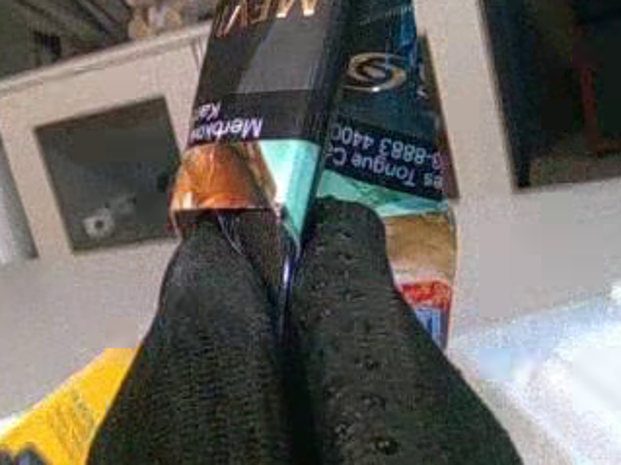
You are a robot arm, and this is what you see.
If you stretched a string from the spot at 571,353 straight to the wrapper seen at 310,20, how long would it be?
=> 25.3 centimeters
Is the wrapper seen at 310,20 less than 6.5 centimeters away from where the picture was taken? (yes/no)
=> no
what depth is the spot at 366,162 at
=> 11.7 centimeters
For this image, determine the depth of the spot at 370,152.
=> 11.7 centimeters
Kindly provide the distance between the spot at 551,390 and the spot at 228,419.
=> 25.7 centimeters
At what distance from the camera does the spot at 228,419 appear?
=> 6.3 centimeters
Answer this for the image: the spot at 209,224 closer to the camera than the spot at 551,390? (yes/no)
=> yes
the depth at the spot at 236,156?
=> 9.9 centimeters
